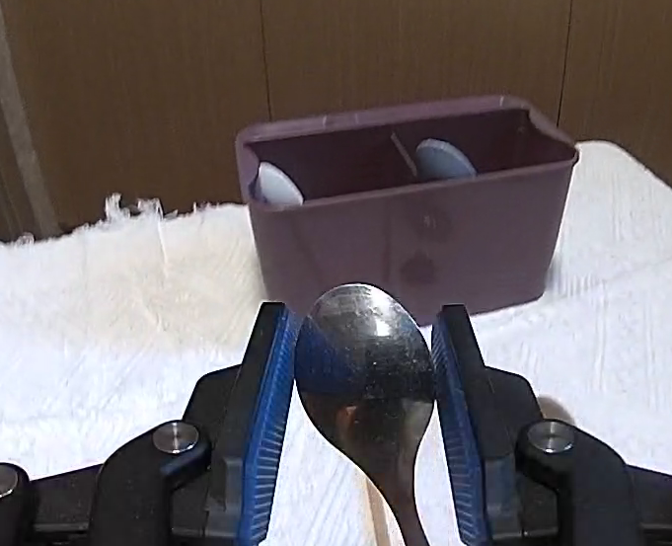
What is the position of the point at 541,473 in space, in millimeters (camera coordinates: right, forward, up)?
(27, 75, -28)

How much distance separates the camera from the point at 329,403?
0.408 ft

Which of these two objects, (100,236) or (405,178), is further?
(100,236)

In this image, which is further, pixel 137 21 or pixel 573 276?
pixel 137 21

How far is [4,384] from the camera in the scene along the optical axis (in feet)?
1.115

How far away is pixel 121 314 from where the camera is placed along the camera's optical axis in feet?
1.276

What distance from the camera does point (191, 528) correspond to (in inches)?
2.79

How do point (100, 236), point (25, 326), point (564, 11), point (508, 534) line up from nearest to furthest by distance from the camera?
point (508, 534) < point (25, 326) < point (100, 236) < point (564, 11)

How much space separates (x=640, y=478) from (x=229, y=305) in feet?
1.125

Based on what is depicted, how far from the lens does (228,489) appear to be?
0.253 feet

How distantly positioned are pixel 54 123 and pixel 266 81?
453 millimetres

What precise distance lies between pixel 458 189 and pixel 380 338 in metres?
0.203

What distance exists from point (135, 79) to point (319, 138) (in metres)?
0.706

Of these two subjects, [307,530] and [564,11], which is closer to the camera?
[307,530]

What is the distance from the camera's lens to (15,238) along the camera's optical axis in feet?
3.542

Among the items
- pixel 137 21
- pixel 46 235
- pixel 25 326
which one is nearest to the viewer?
pixel 25 326

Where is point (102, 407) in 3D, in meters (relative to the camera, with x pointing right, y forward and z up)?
(-0.135, 0.330, -0.081)

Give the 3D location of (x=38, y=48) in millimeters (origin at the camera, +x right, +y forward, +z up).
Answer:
(-537, 937, 376)

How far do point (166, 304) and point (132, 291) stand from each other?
3.1 centimetres

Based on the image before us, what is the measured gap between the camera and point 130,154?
1.046m

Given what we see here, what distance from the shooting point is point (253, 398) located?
0.095m

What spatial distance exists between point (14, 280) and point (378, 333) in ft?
1.254

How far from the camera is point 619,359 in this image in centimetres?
34.1
